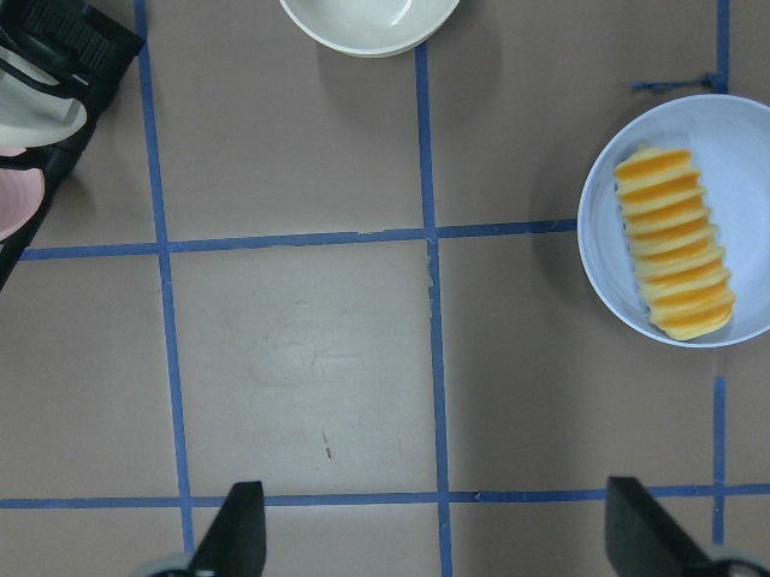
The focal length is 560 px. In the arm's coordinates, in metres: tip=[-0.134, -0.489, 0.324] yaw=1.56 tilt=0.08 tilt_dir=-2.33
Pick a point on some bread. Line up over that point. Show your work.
Bread: at (680, 271)
Where the gripper would land: (428, 333)
Offset right in the image ~ 0.193 m
Offset up in the image ~ 0.054 m
Image right, in the arm's axes = (cos(yaw), sin(yaw)) = (cos(1.56), sin(1.56)) = (0.011, 1.000)
Image up, in the arm's axes = (-sin(yaw), cos(yaw)) = (-1.000, 0.011)
Move = offset right * image right + offset up * image up = 0.193 * (0.011, 1.000) + 0.054 * (-1.000, 0.011) = (-0.052, 0.194) m
Target = tip + move = (-0.134, -0.489) + (-0.052, 0.194) = (-0.186, -0.295) m
Length of the move = sqrt((-0.052)**2 + 0.194**2) = 0.201 m
Lined up before moving (within 0.02 m)? 0.201 >= 0.02, so no
